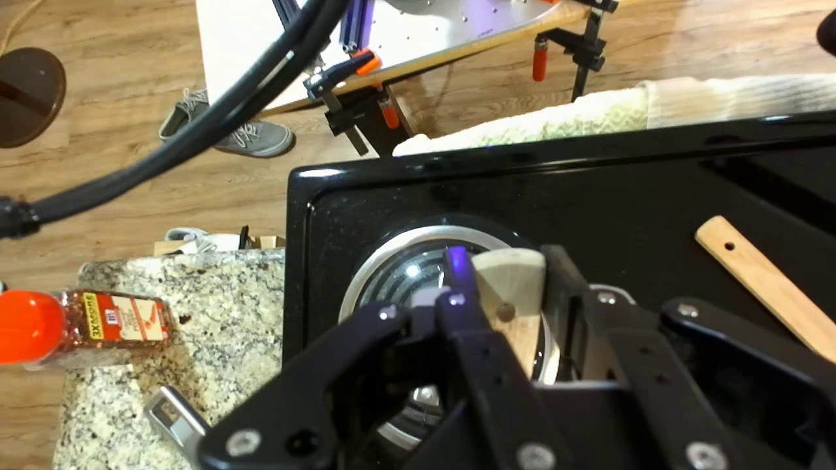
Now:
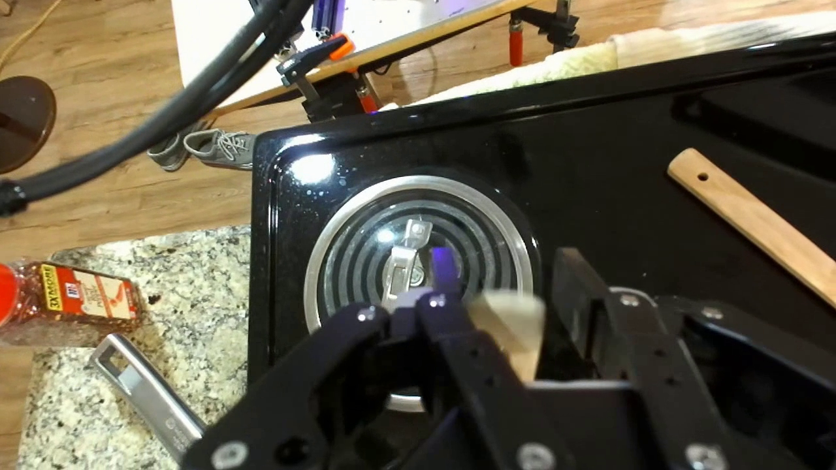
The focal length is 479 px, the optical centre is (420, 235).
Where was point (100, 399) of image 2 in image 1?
[133, 414]
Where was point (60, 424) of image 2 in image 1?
[93, 436]
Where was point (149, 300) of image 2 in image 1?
[179, 320]
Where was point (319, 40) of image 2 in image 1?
[346, 55]
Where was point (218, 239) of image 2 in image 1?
[247, 263]
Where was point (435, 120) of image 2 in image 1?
[466, 167]
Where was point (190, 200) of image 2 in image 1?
[200, 184]
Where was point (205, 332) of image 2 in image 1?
[234, 355]
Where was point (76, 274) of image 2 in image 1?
[113, 299]
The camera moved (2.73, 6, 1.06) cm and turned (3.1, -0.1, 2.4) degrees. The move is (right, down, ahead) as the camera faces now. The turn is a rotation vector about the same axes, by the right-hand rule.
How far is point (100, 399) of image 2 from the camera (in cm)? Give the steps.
Same point in image 1: (133, 414)
Lens distortion: small
Without the rotation = (133, 414) rotated by (-3.1, 0.1, -2.4) degrees = (136, 456)
Disparity in y = 456 - 399 = 57 px
Pixels from centre = 456 - 235 = 221 px
Depth = (focal length · move down - pixels from centre · move ahead) / disparity = (479 · 6 - 221 · 1.06) / 57 = (2874 - 234.26) / 57 = 2639.74 / 57 = 46.3 cm
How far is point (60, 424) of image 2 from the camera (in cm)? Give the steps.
Same point in image 1: (93, 436)
Lens distortion: small
Without the rotation = (93, 436) rotated by (-3.1, 0.1, -2.4) degrees = (95, 481)
Disparity in y = 481 - 424 = 57 px
Pixels from centre = 481 - 235 = 246 px
Depth = (focal length · move down - pixels from centre · move ahead) / disparity = (479 · 6 - 246 · 1.06) / 57 = (2874 - 260.76) / 57 = 2613.24 / 57 = 45.8 cm
